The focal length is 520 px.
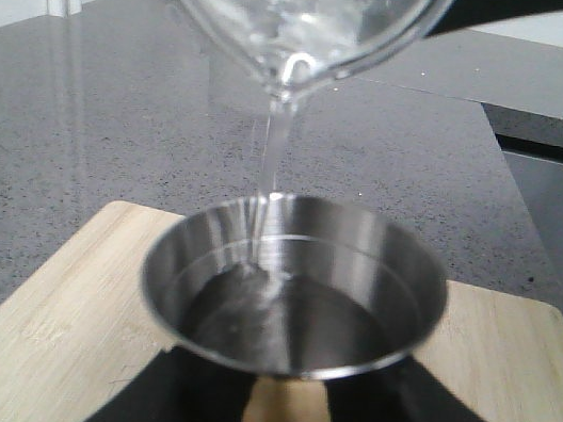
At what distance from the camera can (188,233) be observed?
110mm

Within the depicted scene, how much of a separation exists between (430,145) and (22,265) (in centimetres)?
41.0

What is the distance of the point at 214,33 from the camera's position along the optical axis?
3.39 inches

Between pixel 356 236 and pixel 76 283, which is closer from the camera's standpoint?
pixel 356 236

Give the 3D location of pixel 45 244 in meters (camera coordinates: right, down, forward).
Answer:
(-0.142, 0.020, 0.319)

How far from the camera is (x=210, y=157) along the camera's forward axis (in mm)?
454

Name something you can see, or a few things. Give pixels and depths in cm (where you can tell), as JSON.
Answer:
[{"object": "glass beaker", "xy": [317, 20]}, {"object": "steel jigger", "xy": [294, 287], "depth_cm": 11.1}]

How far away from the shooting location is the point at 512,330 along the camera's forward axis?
284 mm

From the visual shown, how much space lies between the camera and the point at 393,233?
4.27 inches

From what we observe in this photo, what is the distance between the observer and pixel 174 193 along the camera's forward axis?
39.3cm

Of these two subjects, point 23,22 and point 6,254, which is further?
point 23,22

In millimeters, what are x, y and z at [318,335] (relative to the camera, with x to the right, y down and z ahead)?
(7, 25, 107)

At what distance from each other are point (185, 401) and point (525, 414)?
0.203 meters

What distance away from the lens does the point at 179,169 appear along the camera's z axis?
42.7 cm

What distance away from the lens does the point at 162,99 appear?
0.555m

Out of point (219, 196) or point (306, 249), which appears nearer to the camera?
point (306, 249)

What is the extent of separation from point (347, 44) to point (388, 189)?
1.229ft
